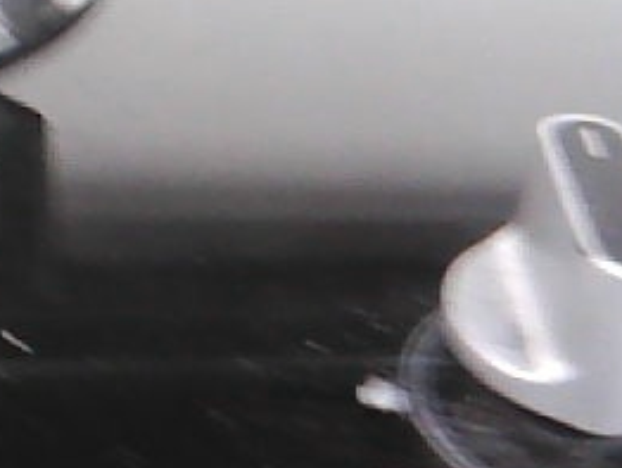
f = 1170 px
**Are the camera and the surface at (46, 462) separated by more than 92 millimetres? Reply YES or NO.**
YES.

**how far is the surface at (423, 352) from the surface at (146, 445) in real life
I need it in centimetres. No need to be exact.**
5 centimetres.

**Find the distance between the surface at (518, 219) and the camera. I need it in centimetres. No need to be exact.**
19 centimetres.

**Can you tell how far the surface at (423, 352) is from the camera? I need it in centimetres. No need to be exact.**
20 centimetres.

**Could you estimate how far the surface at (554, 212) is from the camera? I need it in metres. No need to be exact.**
0.17 metres.

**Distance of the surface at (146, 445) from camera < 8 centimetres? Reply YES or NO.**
NO.

